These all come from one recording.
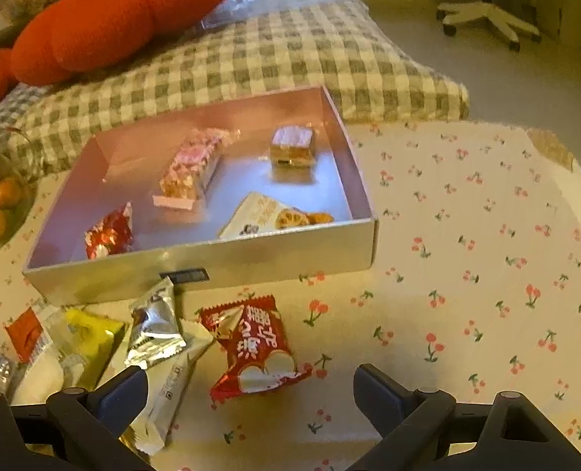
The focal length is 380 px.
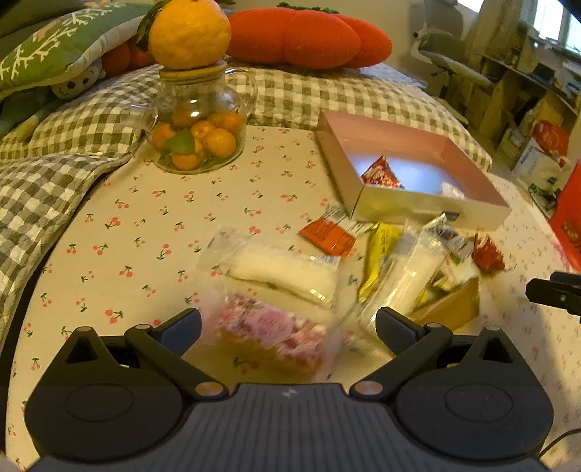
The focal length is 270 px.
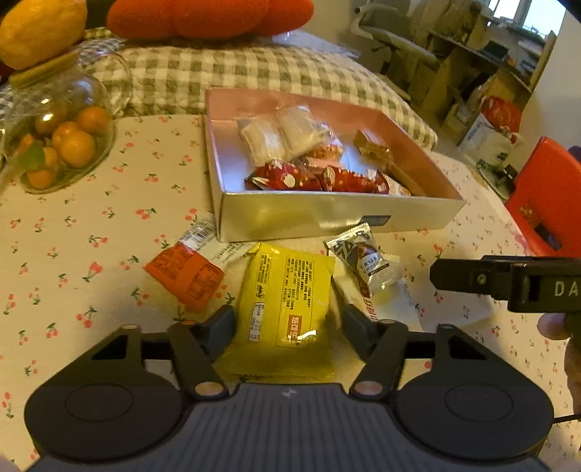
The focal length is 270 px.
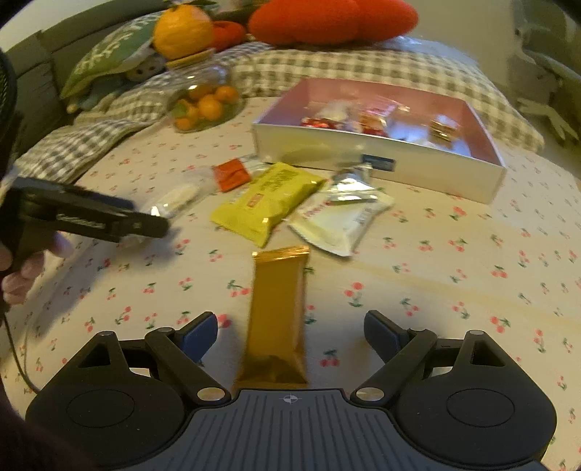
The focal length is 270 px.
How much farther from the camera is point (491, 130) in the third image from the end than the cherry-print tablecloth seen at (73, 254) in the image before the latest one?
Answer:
1530 mm.
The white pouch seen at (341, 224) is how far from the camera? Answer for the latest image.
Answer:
About 191 mm.
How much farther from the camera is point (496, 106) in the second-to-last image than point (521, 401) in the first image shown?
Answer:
1023 mm.
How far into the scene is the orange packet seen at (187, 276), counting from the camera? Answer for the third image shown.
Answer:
About 166 mm.
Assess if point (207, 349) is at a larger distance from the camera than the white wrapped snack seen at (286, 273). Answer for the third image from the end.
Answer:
No.
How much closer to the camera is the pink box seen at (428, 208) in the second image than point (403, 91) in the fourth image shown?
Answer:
60 mm.
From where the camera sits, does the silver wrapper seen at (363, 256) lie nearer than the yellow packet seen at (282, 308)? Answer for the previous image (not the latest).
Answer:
No.
